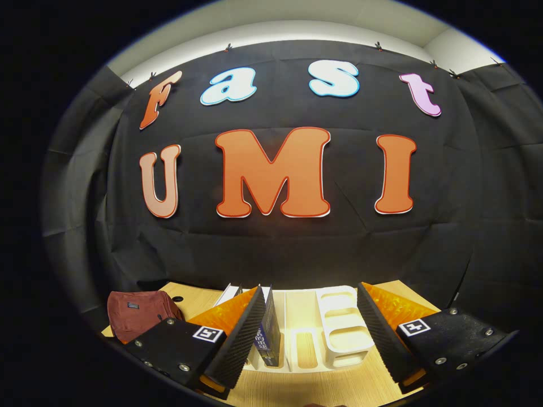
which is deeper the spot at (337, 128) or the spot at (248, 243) The spot at (248, 243)
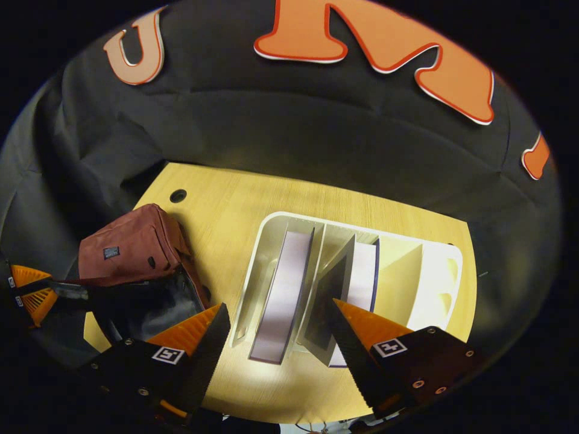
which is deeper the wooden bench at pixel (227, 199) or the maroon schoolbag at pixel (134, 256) The wooden bench
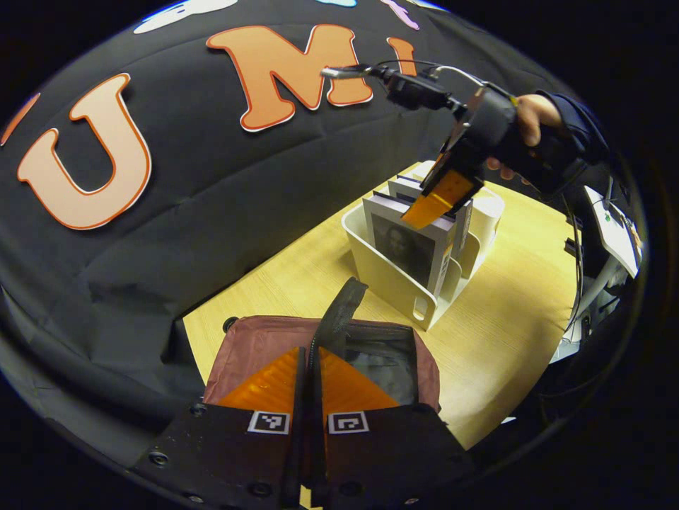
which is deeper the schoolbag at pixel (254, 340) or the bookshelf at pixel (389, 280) The bookshelf
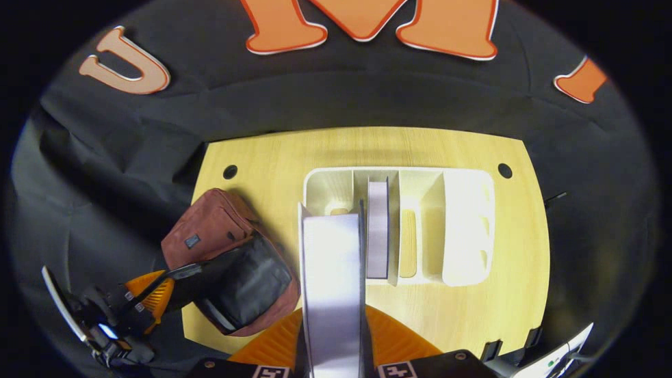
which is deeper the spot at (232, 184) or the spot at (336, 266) The spot at (232, 184)
